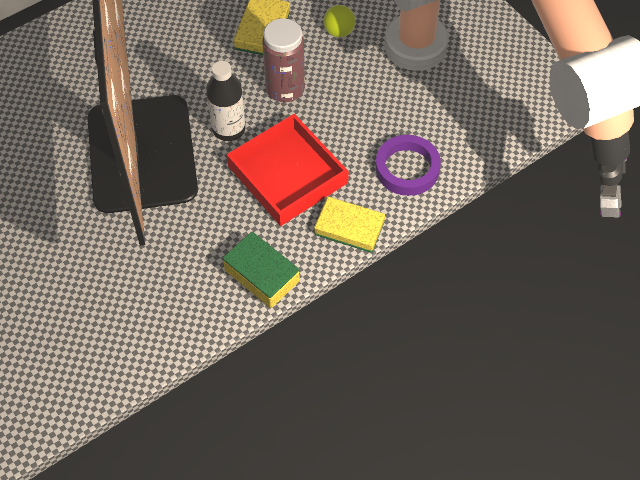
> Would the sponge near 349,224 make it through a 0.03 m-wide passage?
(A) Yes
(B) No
B
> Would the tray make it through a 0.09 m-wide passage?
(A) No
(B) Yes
A
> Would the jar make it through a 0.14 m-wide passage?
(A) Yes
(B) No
A
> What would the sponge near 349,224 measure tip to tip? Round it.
0.1 m
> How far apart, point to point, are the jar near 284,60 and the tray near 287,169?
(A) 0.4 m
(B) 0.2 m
B
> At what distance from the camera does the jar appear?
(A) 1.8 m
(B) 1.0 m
A
